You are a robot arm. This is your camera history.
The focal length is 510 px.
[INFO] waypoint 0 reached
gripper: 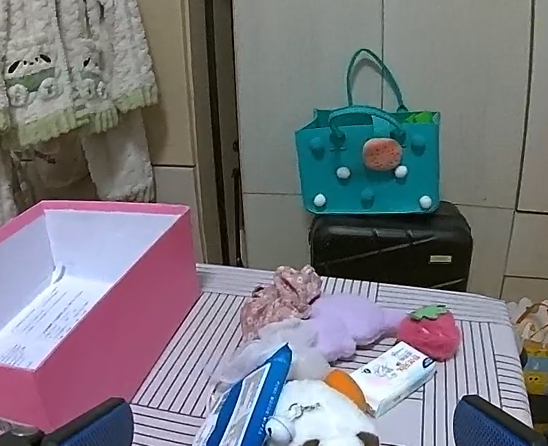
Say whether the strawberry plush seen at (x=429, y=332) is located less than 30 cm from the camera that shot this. nope
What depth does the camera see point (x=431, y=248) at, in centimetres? 104.8 cm
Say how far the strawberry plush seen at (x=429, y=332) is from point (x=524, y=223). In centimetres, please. 91.1 cm
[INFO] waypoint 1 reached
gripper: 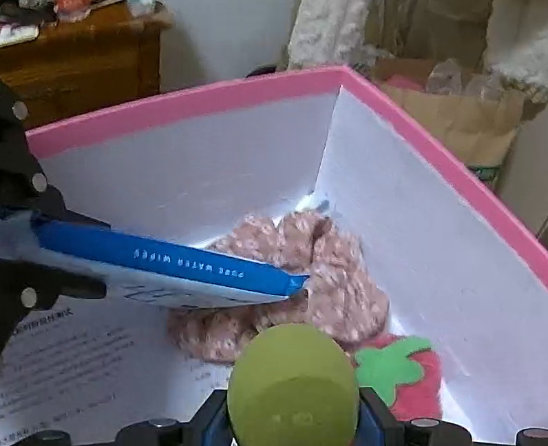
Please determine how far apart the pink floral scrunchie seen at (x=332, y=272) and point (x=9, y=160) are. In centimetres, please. 15.8 cm
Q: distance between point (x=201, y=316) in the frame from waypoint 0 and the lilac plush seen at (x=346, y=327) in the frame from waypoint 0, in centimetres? 16.5 cm
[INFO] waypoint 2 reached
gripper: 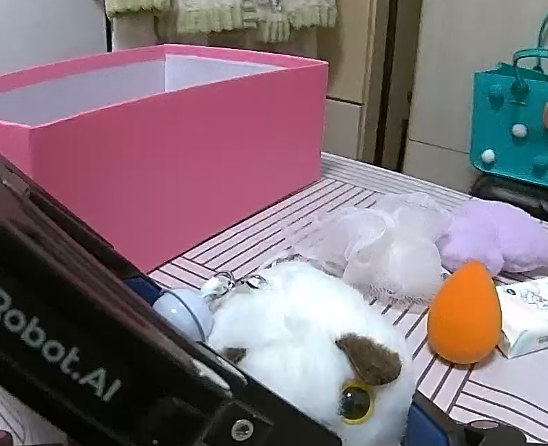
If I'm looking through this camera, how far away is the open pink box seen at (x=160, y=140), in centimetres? 29.1 cm
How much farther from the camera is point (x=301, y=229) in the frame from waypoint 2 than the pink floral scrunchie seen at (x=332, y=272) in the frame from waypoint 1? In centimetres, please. 13.0 cm
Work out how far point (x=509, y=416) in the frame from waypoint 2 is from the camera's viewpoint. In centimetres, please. 21.2 cm
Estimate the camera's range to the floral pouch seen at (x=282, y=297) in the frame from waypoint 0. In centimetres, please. 49.4 cm
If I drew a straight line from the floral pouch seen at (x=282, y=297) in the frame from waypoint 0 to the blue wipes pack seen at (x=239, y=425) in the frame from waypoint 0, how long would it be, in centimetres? 18.5 cm
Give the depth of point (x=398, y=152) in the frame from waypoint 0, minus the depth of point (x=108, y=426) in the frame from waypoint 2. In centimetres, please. 96.0 cm
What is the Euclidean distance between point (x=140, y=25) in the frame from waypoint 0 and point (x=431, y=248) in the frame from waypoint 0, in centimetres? 89.4 cm
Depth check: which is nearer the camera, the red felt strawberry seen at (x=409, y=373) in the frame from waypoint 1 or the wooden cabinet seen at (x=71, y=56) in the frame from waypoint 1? the red felt strawberry
